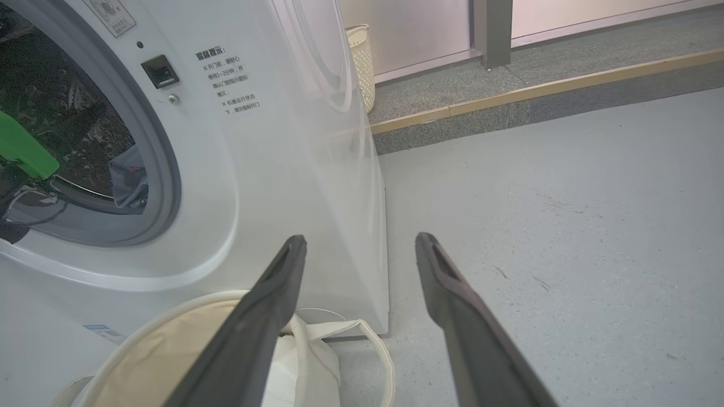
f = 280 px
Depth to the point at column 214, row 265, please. 37.2 centimeters
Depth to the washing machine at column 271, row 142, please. 24.3 centimeters
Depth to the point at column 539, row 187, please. 68.8 centimeters
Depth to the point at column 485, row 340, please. 6.7 centimeters
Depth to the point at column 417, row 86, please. 105.4 centimeters
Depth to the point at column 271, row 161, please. 25.6 centimeters
